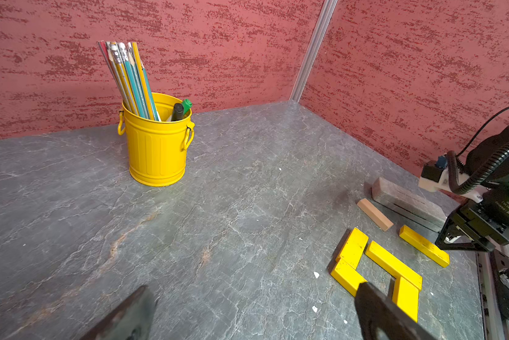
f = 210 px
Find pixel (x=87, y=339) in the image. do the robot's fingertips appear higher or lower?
The robot's fingertips are higher in the image.
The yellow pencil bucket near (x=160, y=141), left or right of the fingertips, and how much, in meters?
That's 0.140 meters to the left.
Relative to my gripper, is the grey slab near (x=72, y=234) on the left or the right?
The answer is left.
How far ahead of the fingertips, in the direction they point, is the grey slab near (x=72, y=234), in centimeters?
14.0 centimeters in the pointing direction.
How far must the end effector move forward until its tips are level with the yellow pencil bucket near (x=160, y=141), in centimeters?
Still 23.2 centimeters.
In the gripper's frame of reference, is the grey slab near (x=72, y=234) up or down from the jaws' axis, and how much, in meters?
You'd move 0.092 meters down.
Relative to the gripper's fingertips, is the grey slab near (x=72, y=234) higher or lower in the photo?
In the photo, the grey slab near (x=72, y=234) appears higher than the gripper's fingertips.
